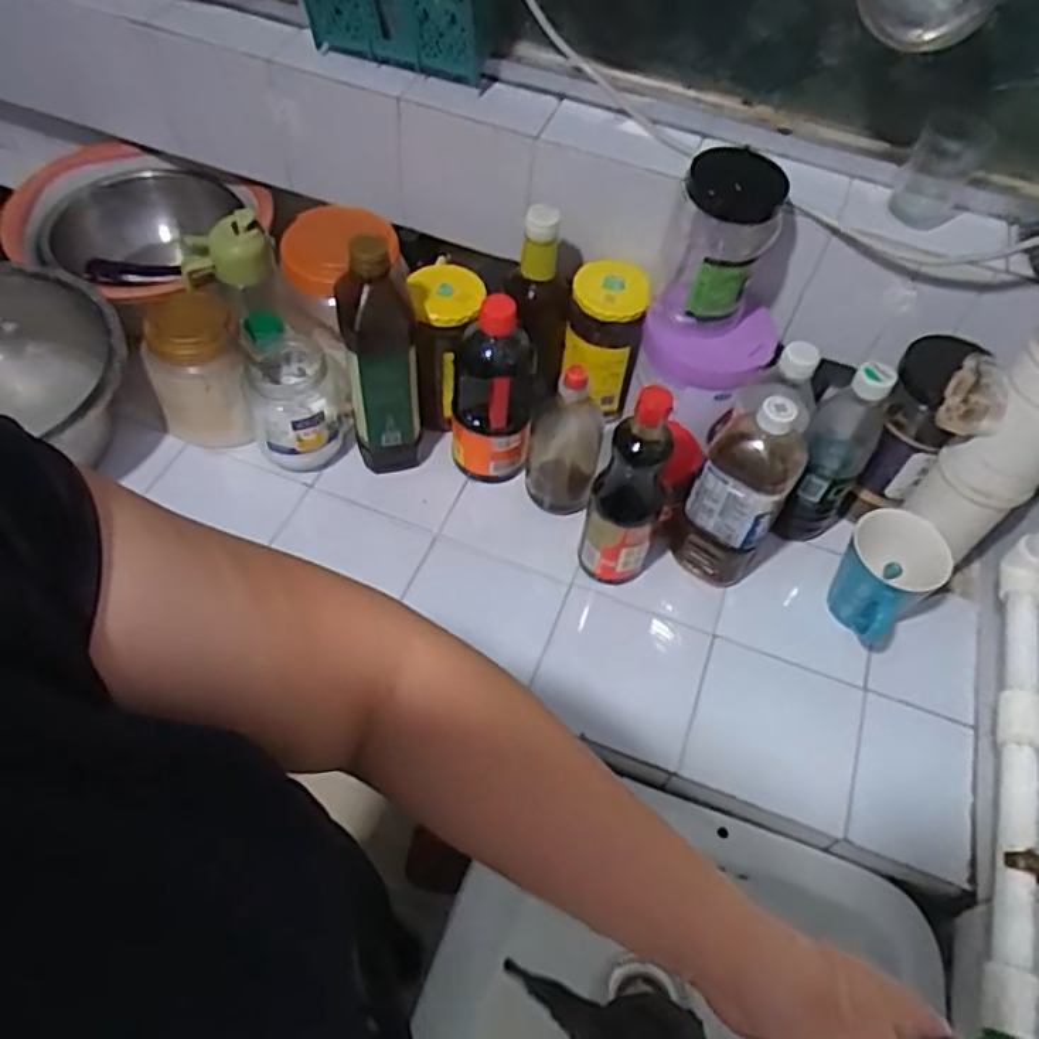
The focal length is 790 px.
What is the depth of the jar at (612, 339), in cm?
85.0
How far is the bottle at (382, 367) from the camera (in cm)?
77.9
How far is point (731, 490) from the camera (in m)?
0.706
